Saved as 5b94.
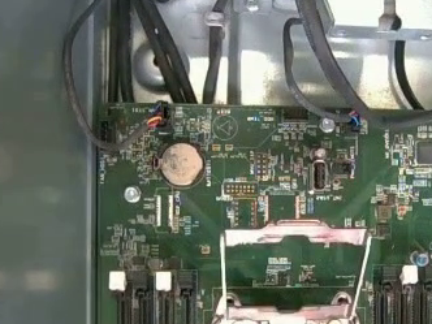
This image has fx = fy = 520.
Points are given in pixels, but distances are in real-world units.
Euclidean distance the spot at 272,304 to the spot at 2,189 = 13.9 centimeters.
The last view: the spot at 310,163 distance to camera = 25.1 centimeters.
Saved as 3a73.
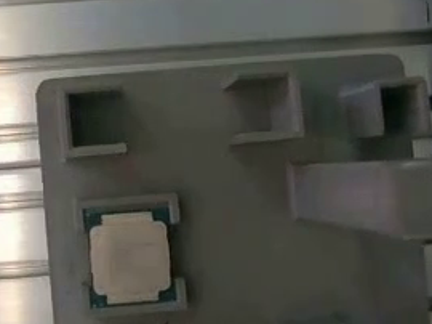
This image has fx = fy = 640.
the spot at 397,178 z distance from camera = 24.5 centimeters.
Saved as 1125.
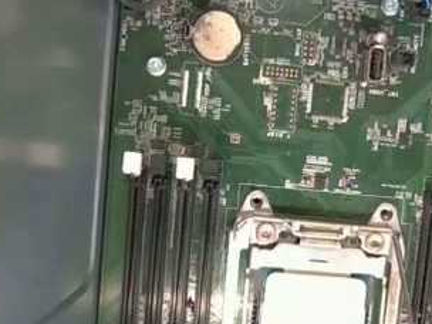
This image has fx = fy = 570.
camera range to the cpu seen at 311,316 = 23.5 centimeters.
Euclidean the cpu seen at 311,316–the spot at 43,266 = 11.0 centimeters.
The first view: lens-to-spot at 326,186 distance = 25.5 centimeters.
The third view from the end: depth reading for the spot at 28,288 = 18.4 centimeters.
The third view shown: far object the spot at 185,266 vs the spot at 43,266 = The spot at 185,266.
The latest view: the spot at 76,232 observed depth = 22.2 centimeters.
